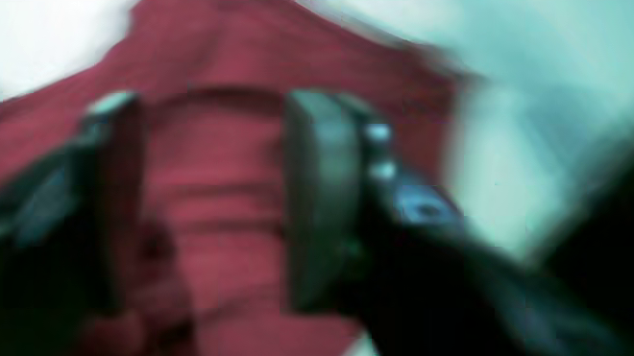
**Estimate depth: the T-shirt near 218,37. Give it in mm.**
The T-shirt near 218,37 sits about 287 millimeters away.

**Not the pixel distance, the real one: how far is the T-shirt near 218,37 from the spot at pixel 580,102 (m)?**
roughly 0.247 meters

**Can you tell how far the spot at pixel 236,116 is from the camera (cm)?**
Its depth is about 26.9 centimeters.

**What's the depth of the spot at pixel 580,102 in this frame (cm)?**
Maybe 37.9 centimeters.

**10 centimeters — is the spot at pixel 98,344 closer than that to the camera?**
no

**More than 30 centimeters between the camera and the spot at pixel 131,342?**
no

